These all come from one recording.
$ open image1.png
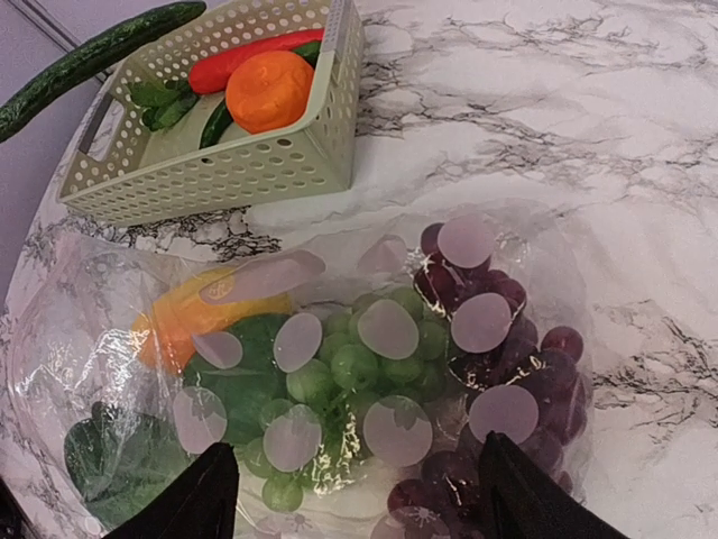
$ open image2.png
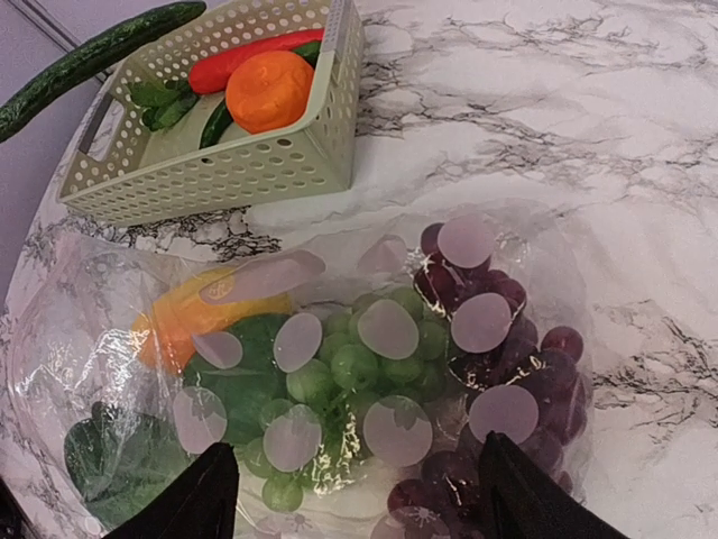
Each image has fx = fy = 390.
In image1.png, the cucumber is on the left.
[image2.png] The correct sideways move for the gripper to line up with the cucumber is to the left.
